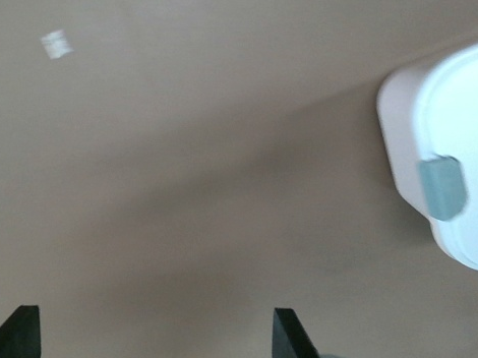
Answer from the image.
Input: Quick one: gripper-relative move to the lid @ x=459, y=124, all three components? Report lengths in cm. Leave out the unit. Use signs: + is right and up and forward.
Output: +27.3, +8.4, +21.7
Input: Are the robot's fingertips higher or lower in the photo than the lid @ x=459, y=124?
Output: lower
